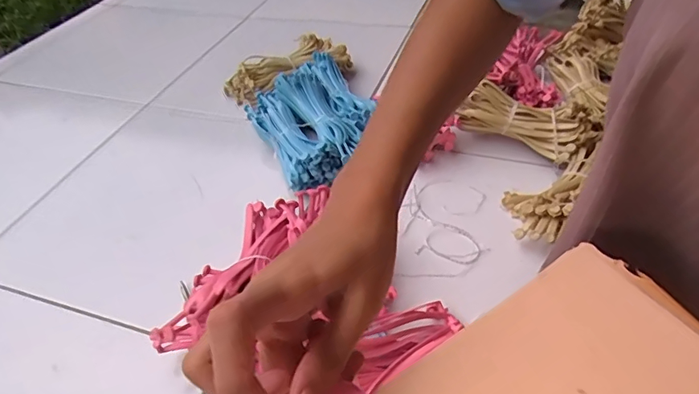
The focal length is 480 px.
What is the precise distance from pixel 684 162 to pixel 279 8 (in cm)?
108.6

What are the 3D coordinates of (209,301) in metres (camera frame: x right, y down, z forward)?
(-0.127, 0.094, 0.437)

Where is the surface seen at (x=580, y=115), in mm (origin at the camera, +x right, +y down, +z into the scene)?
(309, -109, 644)

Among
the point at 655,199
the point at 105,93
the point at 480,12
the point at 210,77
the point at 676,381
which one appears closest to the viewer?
the point at 676,381

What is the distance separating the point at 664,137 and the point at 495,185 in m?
0.416

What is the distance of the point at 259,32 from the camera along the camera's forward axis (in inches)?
42.71

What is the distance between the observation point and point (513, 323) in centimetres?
23.4

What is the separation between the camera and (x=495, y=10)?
0.309m

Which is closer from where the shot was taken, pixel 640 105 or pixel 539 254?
pixel 640 105

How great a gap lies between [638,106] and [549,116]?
0.437 metres

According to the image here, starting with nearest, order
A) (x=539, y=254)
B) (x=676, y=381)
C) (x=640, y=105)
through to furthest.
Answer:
(x=676, y=381)
(x=640, y=105)
(x=539, y=254)

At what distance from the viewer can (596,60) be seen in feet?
2.498

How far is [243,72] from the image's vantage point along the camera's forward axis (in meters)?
0.805

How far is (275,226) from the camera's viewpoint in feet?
1.776

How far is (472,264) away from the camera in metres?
0.566

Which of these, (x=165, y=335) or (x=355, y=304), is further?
(x=165, y=335)

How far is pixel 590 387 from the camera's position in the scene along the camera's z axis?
0.695 feet

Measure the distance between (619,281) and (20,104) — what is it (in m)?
1.053

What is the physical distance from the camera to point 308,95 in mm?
745

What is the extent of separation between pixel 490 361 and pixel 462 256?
0.357 m

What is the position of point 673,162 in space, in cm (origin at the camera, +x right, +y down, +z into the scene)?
(16.4, -1.7, 24.5)

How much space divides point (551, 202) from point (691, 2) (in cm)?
37.8

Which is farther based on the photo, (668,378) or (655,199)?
(655,199)
